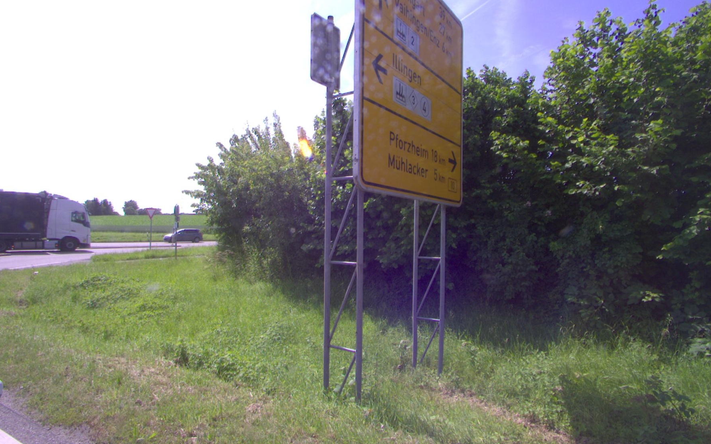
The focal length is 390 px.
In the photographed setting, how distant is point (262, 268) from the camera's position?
11.9 metres

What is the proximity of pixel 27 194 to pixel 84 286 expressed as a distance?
72.1 feet

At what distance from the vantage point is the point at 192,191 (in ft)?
50.9

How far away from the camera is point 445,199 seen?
17.2ft

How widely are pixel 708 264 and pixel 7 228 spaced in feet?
114

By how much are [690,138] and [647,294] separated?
229cm

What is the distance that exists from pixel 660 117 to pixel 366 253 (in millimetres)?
5721

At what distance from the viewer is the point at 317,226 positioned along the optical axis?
425 inches

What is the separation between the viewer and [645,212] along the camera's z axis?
6.30m

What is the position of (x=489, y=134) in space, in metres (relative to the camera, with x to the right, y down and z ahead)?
(2.76, -1.73, 8.17)

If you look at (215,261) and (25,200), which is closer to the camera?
(215,261)

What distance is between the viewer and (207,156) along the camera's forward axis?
1469 centimetres

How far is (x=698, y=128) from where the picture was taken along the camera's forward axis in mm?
5735

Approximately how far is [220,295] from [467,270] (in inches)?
223

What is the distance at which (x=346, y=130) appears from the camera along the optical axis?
382 centimetres

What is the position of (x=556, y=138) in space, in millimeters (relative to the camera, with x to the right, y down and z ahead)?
(3929, -1566, 7748)

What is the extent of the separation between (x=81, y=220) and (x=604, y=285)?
33.0m

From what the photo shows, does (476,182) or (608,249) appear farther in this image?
(476,182)

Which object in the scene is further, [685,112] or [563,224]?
[563,224]

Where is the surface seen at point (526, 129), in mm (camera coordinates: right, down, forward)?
(3236, -1688, 7545)

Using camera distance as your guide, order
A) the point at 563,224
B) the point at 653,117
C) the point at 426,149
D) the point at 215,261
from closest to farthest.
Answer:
the point at 426,149 < the point at 653,117 < the point at 563,224 < the point at 215,261

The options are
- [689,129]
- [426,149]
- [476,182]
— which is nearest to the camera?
[426,149]

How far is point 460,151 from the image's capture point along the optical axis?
5709mm
